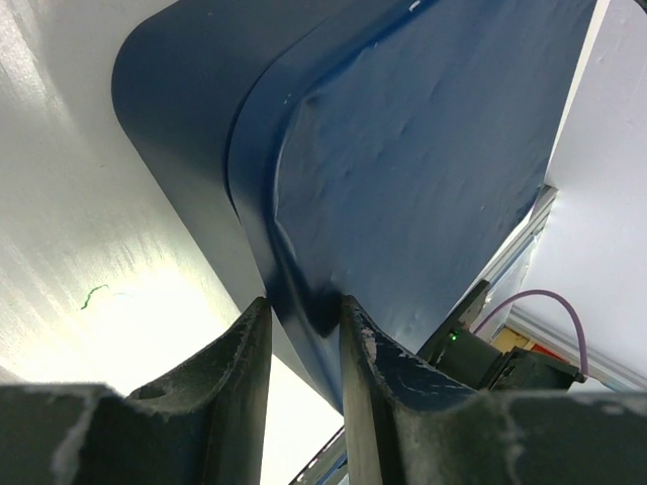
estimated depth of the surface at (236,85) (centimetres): 9
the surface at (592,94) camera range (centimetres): 55
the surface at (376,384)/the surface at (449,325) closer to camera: surface at (376,384)
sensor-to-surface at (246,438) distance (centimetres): 8
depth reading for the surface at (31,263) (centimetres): 12
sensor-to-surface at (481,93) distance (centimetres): 15
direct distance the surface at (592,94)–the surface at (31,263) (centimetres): 63
